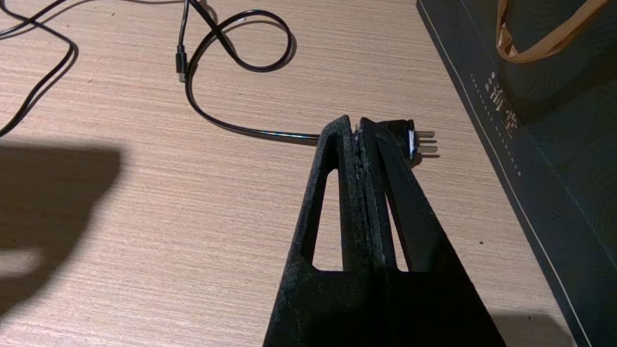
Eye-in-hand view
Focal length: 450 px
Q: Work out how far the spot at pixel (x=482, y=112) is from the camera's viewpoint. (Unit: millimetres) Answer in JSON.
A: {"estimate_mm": 313}
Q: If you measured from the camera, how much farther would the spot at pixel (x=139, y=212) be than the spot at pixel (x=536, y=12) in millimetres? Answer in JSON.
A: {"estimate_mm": 54}
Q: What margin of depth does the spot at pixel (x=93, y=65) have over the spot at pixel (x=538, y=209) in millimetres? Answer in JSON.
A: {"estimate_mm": 88}
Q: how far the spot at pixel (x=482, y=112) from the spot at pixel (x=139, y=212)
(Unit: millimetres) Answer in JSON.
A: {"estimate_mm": 239}
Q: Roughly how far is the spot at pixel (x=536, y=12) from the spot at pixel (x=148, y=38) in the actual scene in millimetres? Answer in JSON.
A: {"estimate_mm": 291}
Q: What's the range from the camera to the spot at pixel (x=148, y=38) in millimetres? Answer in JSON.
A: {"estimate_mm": 373}
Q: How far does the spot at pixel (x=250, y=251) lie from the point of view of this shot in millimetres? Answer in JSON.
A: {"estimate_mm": 276}
